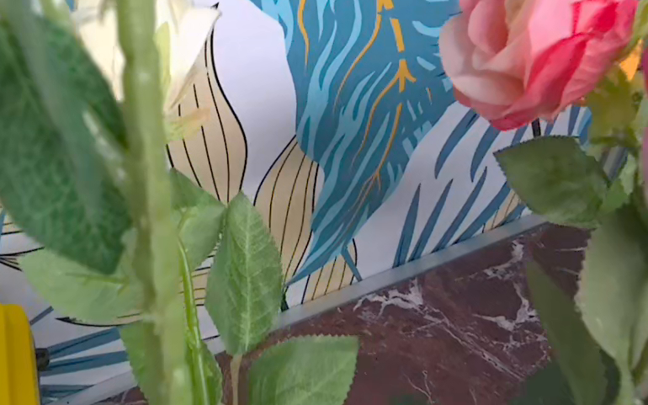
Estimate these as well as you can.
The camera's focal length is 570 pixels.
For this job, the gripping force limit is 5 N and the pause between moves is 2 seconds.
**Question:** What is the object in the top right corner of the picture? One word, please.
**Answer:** Flower

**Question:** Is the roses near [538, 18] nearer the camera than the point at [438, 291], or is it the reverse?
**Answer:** The roses near [538, 18].

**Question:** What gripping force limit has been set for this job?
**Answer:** The gripping force limit is 5 N.

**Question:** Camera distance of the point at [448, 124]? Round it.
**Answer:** 72 cm.

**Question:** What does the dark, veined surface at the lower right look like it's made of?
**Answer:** Marble or marble-look stone

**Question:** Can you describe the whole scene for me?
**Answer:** Leafy green stems fill the foreground, with a pink bloom on one side and a pale cream one on the other. Behind them is a white surface printed with blue, beige and orange plant-like patterns, next to a dark reddish-brown surface with white veins. A bit of something yellow shows at the lower left edge.

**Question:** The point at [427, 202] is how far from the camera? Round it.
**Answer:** 77 cm.

